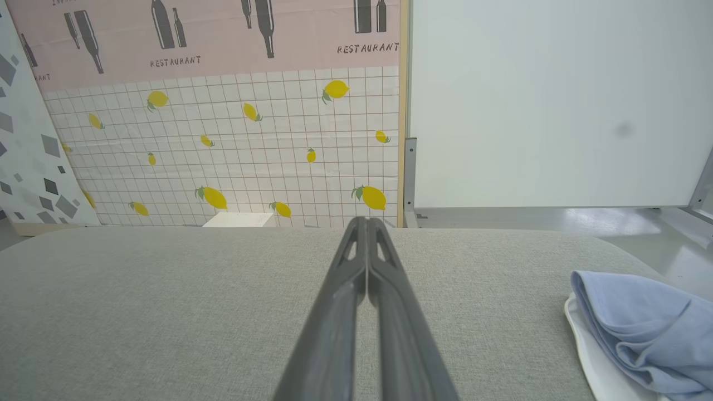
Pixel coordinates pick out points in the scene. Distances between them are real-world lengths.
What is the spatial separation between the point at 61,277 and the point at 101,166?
918 mm

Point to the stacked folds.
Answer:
(640, 318)

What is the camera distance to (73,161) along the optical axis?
1.036m

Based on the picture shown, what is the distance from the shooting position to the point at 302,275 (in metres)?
0.345

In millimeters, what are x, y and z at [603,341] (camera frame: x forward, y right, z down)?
(236, 218, 125)

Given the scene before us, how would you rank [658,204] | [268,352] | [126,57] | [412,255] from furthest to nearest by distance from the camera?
[658,204]
[126,57]
[412,255]
[268,352]

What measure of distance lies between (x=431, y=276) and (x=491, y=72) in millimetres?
848

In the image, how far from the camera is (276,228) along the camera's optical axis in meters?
0.482

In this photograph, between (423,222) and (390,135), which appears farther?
(423,222)

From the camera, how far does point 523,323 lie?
26.7 centimetres

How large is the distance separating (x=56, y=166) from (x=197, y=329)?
1340mm

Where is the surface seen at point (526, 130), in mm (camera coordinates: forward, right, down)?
(973, 601, -249)

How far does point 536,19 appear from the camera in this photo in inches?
32.80

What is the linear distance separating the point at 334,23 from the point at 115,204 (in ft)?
3.659

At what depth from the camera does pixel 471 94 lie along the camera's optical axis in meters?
0.943

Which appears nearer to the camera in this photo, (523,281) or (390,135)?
(523,281)

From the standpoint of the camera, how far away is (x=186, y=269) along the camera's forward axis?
1.199ft

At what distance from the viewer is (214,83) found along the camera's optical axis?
857 millimetres
